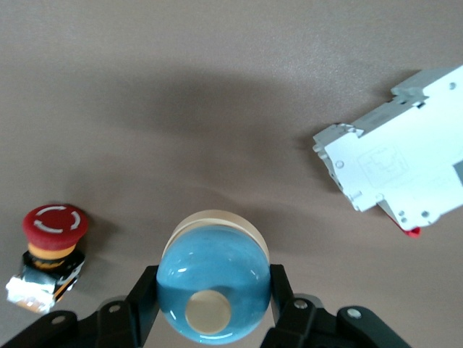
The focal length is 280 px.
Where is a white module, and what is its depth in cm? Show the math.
Pixel: (396, 159)
Edge pixels: (385, 103), (450, 210)
Size in the image = √((450 − 385)² + (210 − 103)²) = 125 px
True size ≈ 6.6 cm
Distance = focal length × true size / size in the image = 280 × 6.6 / 125 = 14.8 cm
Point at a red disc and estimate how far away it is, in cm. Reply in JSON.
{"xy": [53, 226], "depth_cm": 18.4}
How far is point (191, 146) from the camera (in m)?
0.18
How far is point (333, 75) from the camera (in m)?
0.16
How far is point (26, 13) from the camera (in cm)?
17.0
